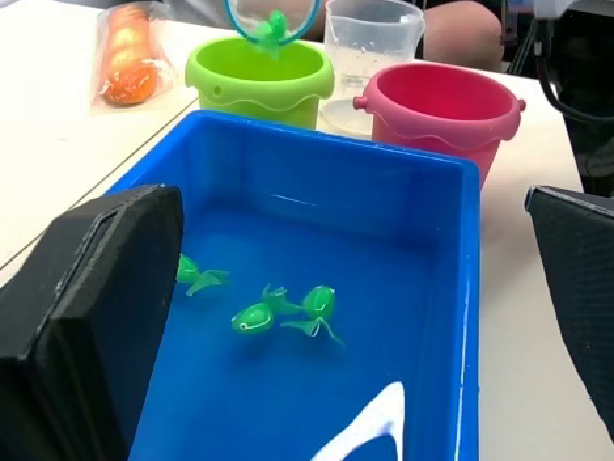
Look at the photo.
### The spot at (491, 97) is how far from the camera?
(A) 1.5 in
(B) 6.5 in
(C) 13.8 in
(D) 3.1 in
C

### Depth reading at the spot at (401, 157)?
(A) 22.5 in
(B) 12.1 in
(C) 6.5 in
B

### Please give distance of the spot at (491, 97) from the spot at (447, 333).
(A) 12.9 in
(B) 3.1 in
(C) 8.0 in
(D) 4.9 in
C

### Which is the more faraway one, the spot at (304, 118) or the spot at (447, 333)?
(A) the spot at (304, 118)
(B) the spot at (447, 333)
A

